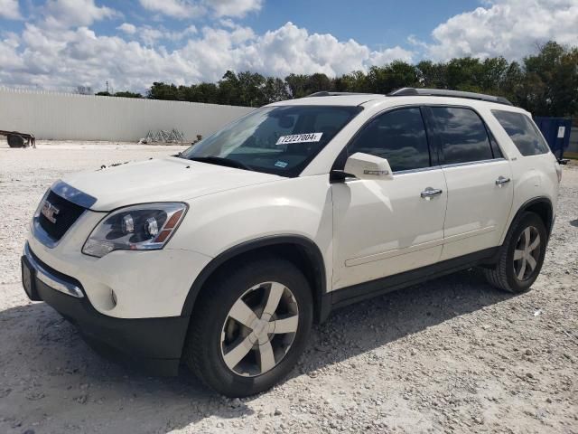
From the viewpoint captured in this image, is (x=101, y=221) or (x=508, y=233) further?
(x=508, y=233)

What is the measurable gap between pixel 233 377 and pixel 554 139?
80.3ft

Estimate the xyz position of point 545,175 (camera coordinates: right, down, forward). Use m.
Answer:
(2.44, -0.39, 4.73)

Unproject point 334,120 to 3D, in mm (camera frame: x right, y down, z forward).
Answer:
(314, -662, 3426)

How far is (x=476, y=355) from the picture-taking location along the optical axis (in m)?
3.58

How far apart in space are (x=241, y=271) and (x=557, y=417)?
203cm

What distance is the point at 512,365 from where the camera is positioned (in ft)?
11.3

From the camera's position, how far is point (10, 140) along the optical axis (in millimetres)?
20359

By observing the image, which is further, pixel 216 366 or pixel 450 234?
pixel 450 234

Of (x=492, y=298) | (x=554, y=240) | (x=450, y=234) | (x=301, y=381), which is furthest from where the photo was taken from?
(x=554, y=240)

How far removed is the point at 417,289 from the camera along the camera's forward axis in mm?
4855

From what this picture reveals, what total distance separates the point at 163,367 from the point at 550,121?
81.1 feet

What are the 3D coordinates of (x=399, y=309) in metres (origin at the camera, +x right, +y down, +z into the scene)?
(0.96, 0.81, 4.34)

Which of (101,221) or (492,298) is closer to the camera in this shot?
(101,221)

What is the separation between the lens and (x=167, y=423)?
2.65 m

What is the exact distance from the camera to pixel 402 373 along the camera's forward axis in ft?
10.8

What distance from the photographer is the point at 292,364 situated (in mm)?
3092

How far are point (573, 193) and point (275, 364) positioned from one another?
12066mm

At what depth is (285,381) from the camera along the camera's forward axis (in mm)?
3145

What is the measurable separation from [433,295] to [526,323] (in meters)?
0.85

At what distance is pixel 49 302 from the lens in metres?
2.79

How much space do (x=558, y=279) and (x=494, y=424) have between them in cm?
305

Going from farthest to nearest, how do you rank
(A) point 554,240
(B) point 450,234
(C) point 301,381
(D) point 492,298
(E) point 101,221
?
(A) point 554,240 > (D) point 492,298 > (B) point 450,234 > (C) point 301,381 > (E) point 101,221
